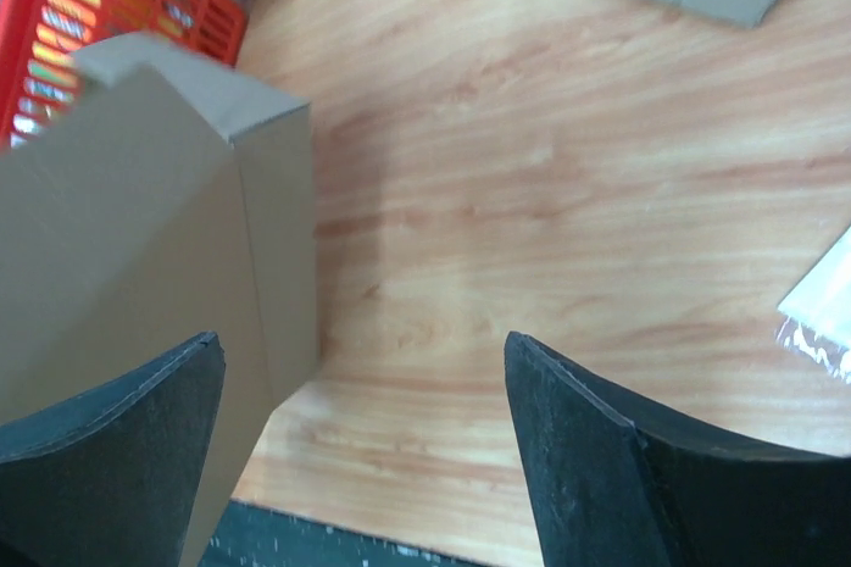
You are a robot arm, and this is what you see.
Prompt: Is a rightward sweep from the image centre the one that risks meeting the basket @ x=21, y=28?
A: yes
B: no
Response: B

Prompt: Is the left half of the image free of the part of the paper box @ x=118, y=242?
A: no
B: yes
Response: A

